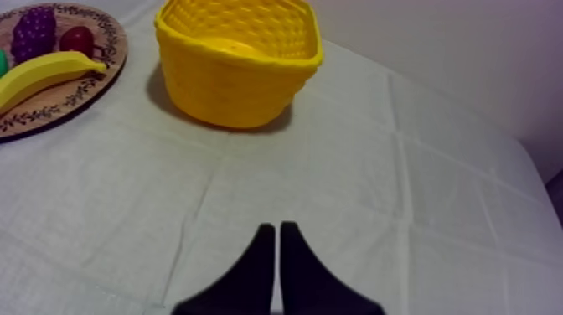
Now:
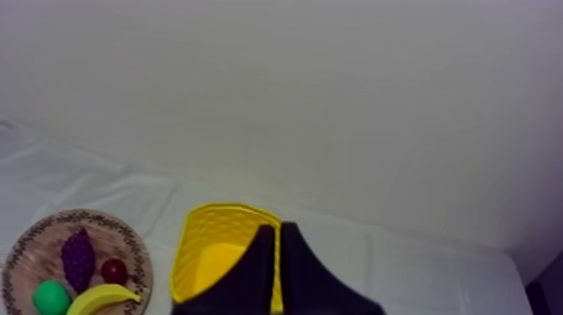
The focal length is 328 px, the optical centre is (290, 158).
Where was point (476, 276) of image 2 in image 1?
[499, 148]
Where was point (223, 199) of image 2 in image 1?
hidden
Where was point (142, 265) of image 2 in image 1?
[115, 45]
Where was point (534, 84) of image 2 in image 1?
out of view
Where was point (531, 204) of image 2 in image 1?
[551, 87]
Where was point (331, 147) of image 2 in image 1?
out of view
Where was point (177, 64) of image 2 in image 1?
out of view
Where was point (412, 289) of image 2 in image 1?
[441, 134]
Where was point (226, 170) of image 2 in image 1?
out of view
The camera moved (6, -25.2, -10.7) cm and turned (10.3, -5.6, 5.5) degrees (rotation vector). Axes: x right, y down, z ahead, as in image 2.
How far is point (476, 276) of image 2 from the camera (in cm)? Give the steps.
Match in image 1: (499, 148)
Lens distortion: too large to triangulate
Depth by eye: about 66.3 cm
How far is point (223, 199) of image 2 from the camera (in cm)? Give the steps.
Match in image 1: hidden, so can't triangulate
Depth by eye: about 70.6 cm
